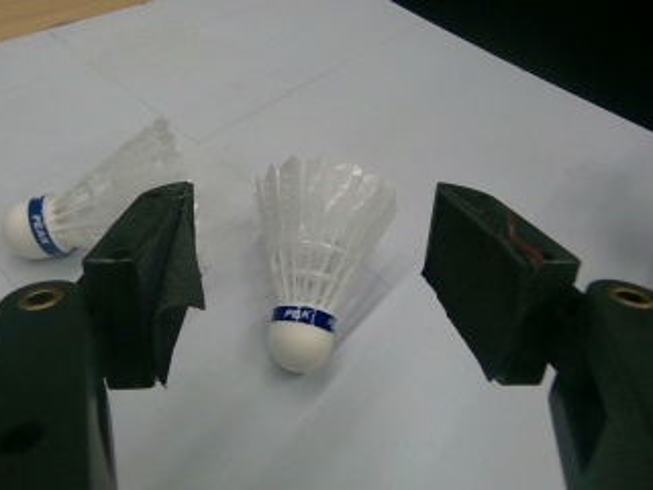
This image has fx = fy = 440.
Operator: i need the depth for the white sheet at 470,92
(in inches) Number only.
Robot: 13.9
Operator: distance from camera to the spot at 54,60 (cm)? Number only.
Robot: 26.8
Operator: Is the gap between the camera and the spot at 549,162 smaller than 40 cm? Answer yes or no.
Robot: yes
